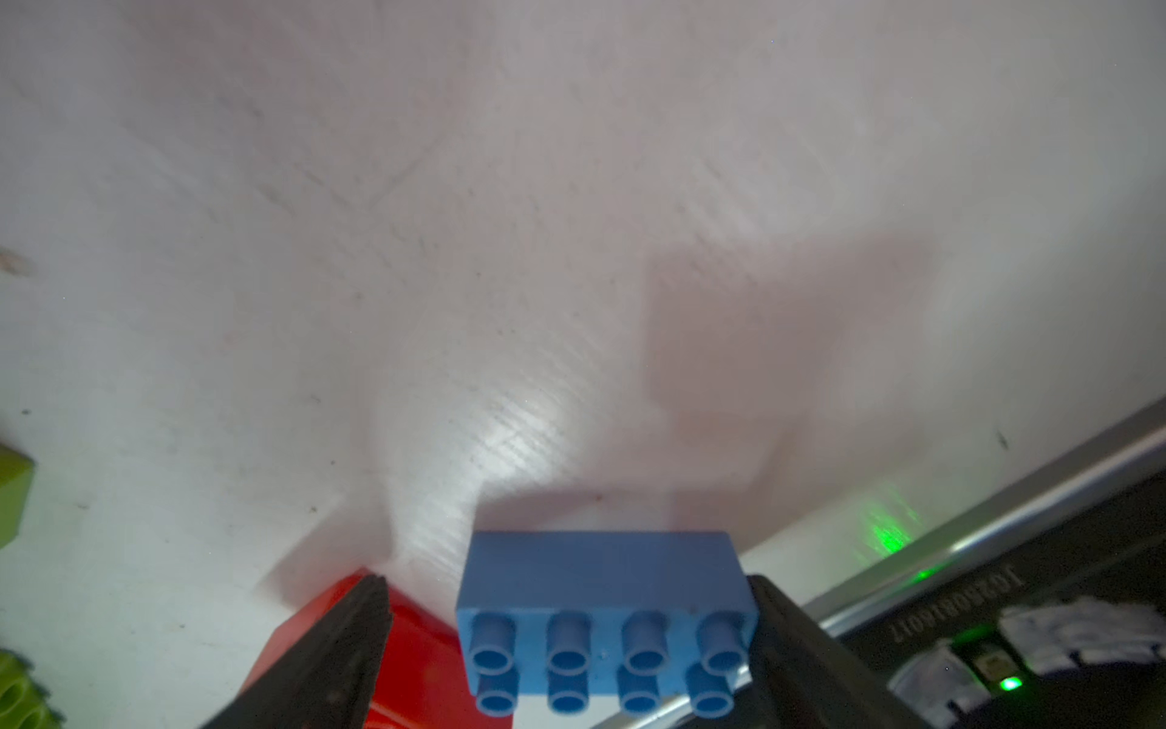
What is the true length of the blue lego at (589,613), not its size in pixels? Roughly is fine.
0.06 m
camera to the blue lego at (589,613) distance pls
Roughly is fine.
0.08 m
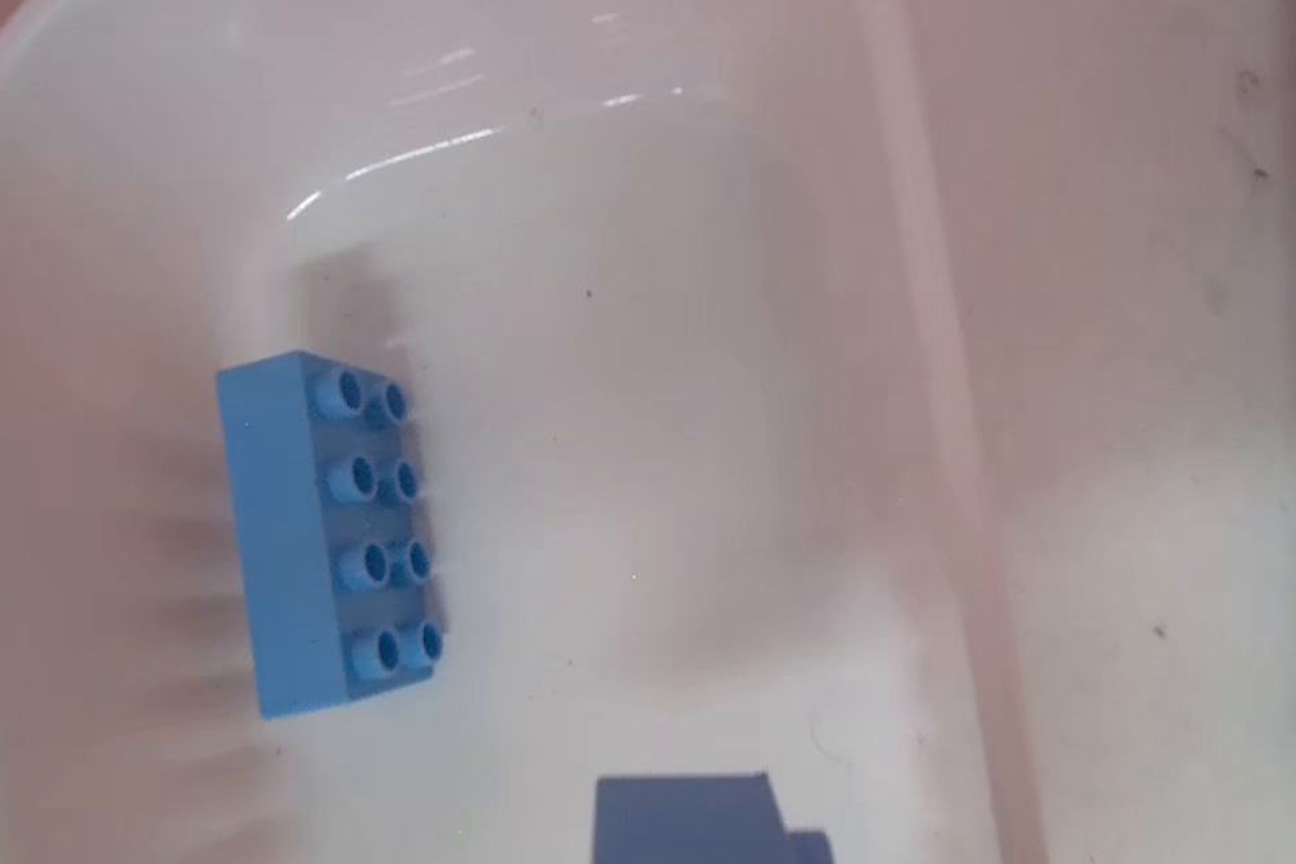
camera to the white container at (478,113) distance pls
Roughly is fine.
0.19 m
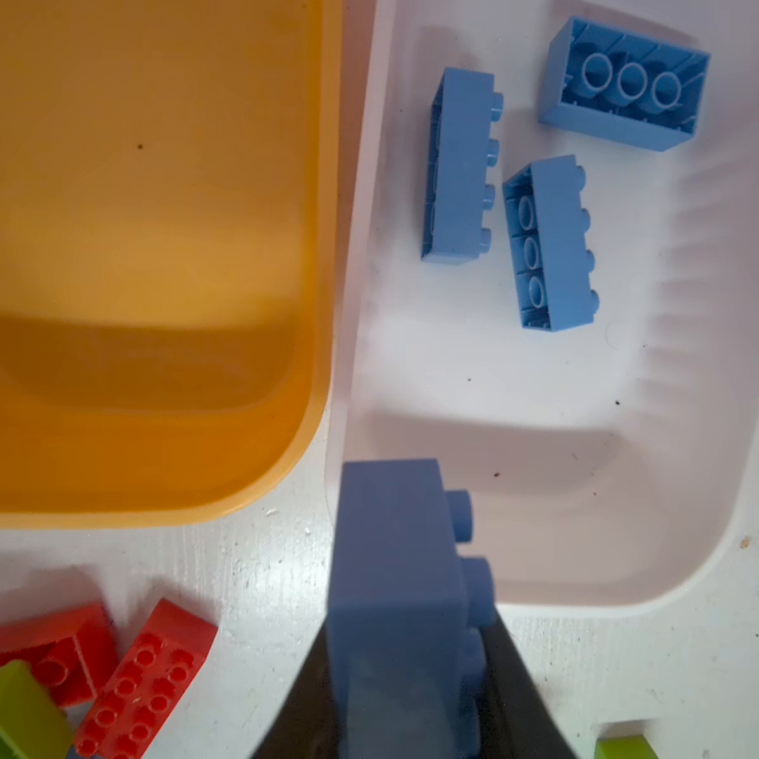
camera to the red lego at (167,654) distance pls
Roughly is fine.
0.19 m
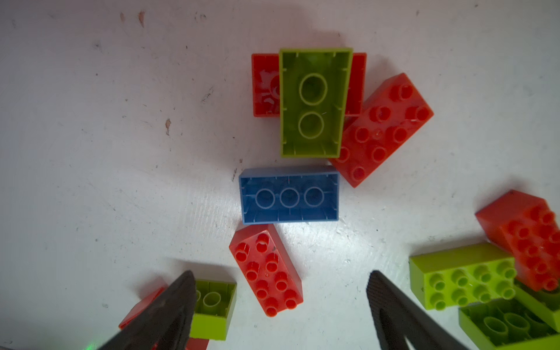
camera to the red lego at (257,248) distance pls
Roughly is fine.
0.14 m
